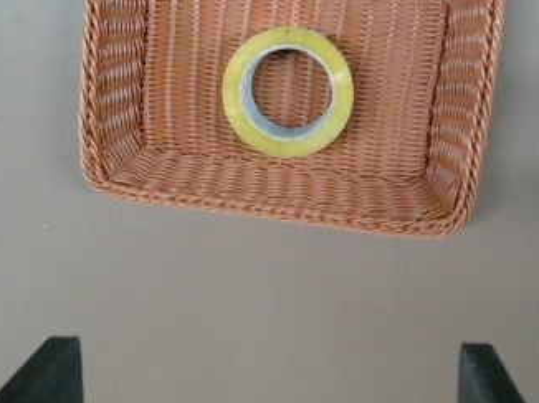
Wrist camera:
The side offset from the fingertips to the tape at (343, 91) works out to 35 mm to the right.
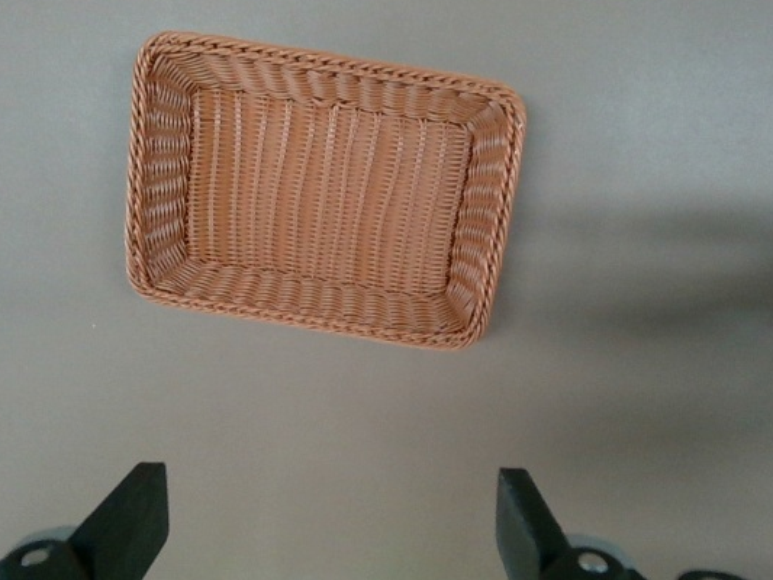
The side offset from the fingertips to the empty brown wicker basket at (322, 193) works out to 36 mm to the left.
